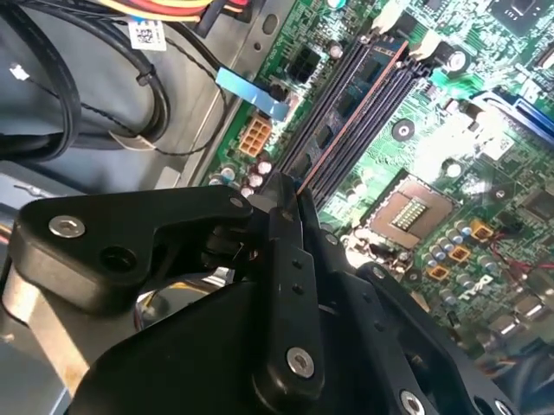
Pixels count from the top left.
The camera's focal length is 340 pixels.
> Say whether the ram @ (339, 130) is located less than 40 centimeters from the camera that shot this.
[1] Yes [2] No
[1]
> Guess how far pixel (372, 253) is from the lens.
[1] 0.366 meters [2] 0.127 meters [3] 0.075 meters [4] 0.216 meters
[4]
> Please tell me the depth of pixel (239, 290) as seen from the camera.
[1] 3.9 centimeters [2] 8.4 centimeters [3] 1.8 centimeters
[2]
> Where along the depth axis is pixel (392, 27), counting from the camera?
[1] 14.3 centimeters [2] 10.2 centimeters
[1]
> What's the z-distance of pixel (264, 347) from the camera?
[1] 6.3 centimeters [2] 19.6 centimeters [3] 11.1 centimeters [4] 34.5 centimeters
[1]
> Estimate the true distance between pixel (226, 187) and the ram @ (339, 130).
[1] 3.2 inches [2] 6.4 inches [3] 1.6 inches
[1]
